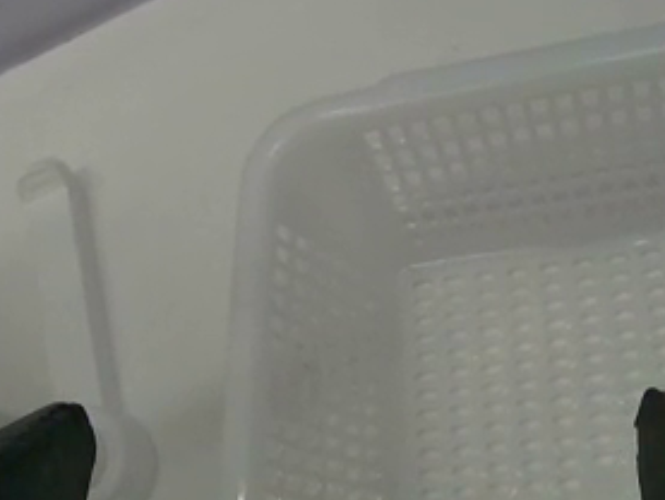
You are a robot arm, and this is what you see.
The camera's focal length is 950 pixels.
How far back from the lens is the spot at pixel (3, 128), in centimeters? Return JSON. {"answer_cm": 61.6}
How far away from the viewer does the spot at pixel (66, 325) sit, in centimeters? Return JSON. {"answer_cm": 52.0}
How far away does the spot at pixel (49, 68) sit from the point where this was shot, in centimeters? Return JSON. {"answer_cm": 62.5}
